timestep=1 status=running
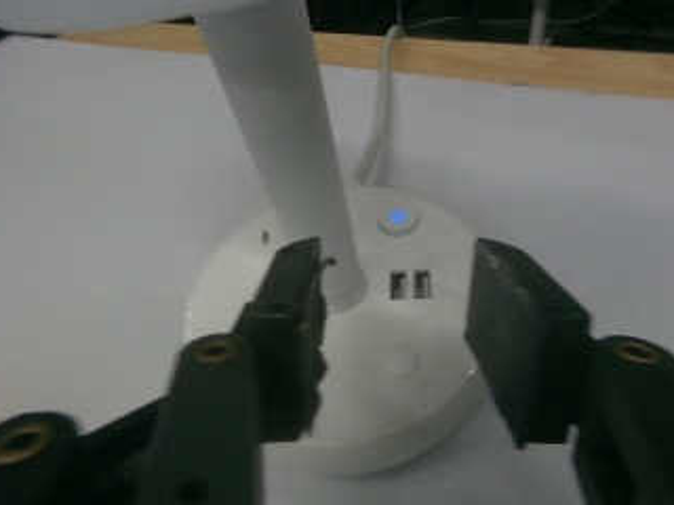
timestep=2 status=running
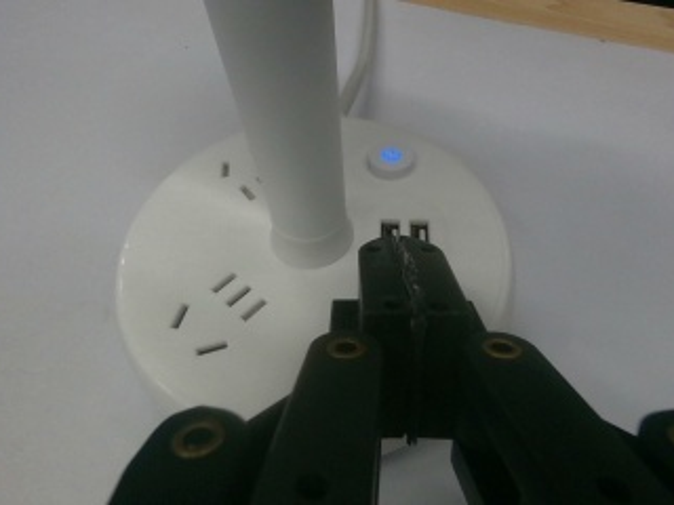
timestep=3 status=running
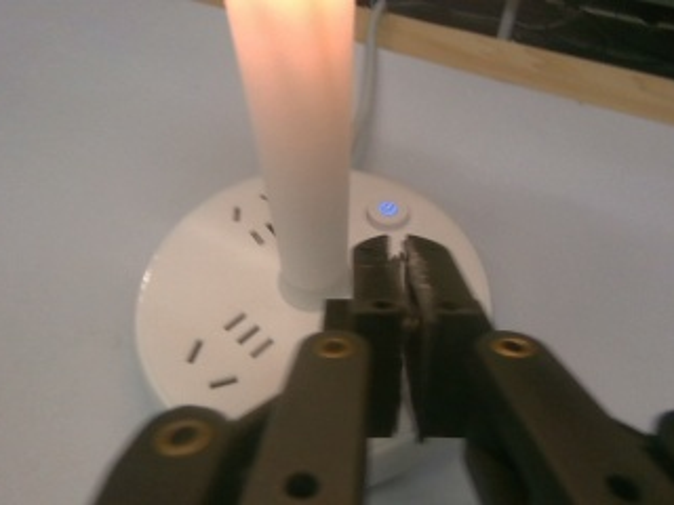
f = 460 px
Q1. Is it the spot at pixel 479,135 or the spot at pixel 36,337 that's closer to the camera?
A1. spot at pixel 36,337

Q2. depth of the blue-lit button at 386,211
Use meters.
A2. 0.17

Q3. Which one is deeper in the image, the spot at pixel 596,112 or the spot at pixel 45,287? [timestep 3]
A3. spot at pixel 596,112

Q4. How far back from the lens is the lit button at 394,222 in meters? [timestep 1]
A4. 0.18

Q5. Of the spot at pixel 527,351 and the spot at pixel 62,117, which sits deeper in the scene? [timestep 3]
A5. spot at pixel 62,117

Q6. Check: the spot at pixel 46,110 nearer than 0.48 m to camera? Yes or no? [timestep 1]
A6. Yes.

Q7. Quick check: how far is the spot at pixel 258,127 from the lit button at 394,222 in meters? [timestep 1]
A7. 0.09

